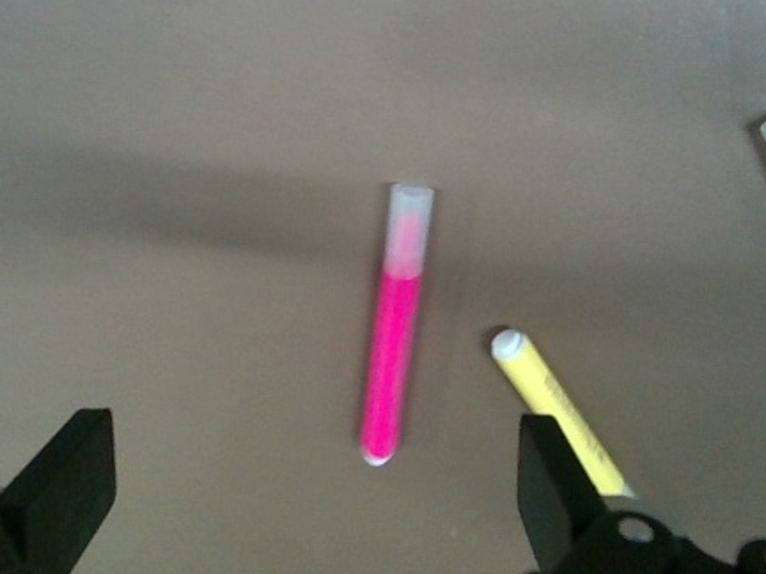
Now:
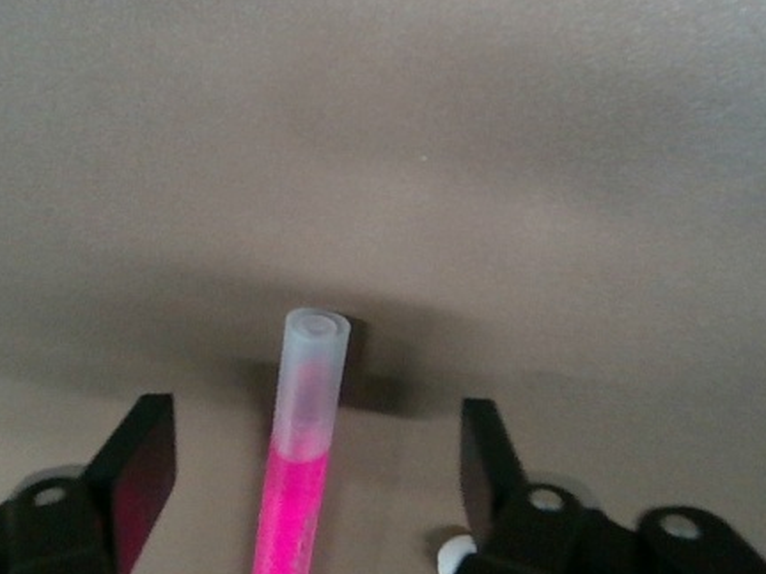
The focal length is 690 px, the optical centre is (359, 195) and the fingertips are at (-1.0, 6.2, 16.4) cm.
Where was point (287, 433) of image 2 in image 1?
[394, 261]
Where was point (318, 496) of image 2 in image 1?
[415, 303]
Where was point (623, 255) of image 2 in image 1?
[600, 136]
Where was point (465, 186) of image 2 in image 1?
[500, 98]
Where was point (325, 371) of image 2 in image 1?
[418, 219]
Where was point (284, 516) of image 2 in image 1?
[393, 317]
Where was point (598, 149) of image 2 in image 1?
[581, 70]
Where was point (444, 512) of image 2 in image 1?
[496, 317]
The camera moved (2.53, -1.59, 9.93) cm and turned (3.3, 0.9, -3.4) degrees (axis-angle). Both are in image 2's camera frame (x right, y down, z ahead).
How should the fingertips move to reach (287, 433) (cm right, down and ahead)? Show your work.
In image 1: (394, 261)
Lens distortion: small
Without the rotation = (394, 261) rotated by (-3.3, -0.9, 3.4) degrees = (378, 303)
Disparity in y = 303 - 433 = -130 px
Pixels from centre = 303 - 195 = 108 px
Depth = (focal length * move down - pixels from centre * move ahead) / disparity = (690 * (-1.59) - 108 * 9.93) / (-130) = (-1097.1 - 1072.44) / (-130) = -2169.54 / (-130) = 16.7 cm
Right of the camera = (x - centre x) * depth / focal length = (287 - 359) * 16.7 / 690 = -1.7 cm
Down from the camera = (y - centre y) * depth / focal length = (433 - 195) * 16.7 / 690 = 5.8 cm
Offset = (right, down, depth) - fingertips = (-1.7, 5.8, 16.7) - (-1.0, 6.2, 16.4) = (-0.7, -0.4, 0.3) cm
Would closing now pinch that exact spot? yes
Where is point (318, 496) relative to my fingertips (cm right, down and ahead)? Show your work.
In image 1: (415, 303)
Lens distortion: small
Without the rotation = (415, 303) rotated by (-3.3, -0.9, 3.4) degrees = (397, 347)
Disparity in y = 347 - 496 = -149 px
Pixels from centre = 347 - 195 = 152 px
Depth = (focal length * move down - pixels from centre * move ahead) / disparity = (690 * (-1.59) - 152 * 9.93) / (-149) = (-1097.1 - 1509.36) / (-149) = -2606.46 / (-149) = 17.5 cm
Right of the camera = (x - centre x) * depth / focal length = (318 - 359) * 17.5 / 690 = -1.0 cm
Down from the camera = (y - centre y) * depth / focal length = (496 - 195) * 17.5 / 690 = 7.6 cm
Offset = (right, down, depth) - fingertips = (-1.0, 7.6, 17.5) - (-1.0, 6.2, 16.4) = (0.0, 1.4, 1.1) cm
Would closing now pinch that exact spot? maybe
